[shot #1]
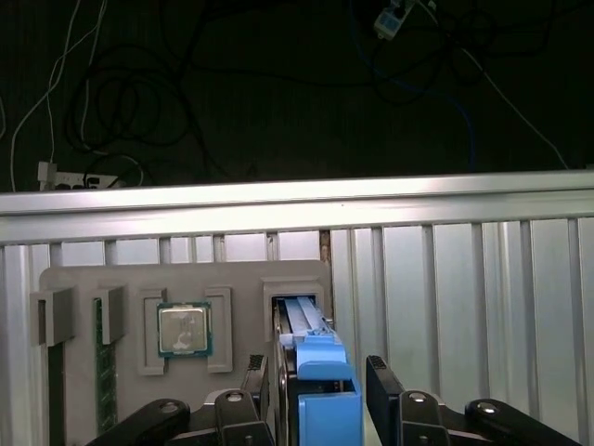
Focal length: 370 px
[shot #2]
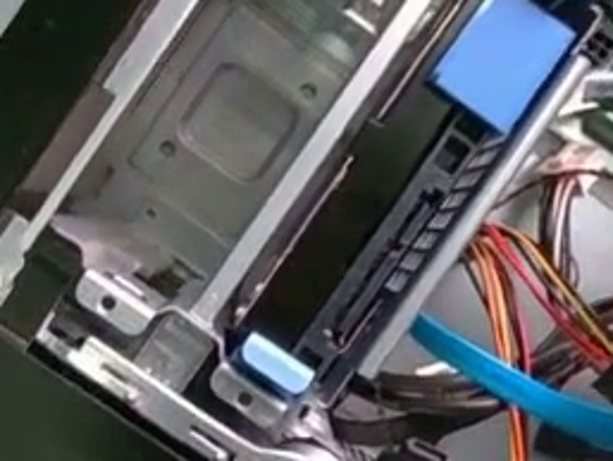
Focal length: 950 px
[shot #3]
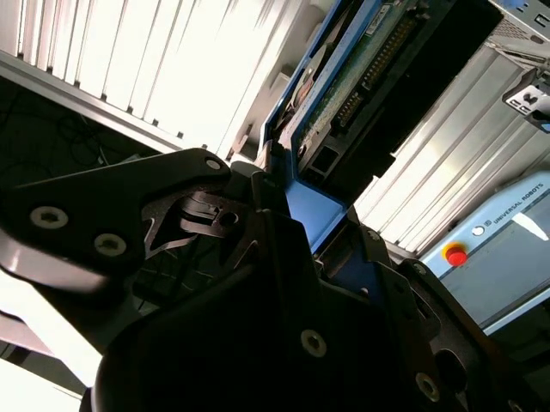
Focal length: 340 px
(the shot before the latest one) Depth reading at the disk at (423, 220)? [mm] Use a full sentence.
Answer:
The image puts the disk at (423, 220) at a depth of 211 mm.
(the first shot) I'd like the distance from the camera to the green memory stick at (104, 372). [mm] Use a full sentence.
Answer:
The green memory stick at (104, 372) appears at a camera distance of 244 mm.
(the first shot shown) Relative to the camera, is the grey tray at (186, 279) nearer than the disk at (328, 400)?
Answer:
No.
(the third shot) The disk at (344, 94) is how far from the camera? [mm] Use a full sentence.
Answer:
In camera coordinates, the disk at (344, 94) has a depth of 123 mm.
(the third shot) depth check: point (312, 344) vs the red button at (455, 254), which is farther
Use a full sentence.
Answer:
Measured from the camera, the farther of point (312, 344) and the red button at (455, 254) is the red button at (455, 254).
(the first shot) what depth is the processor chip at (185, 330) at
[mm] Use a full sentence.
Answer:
The estimated depth of the processor chip at (185, 330) from the camera is 251 mm.
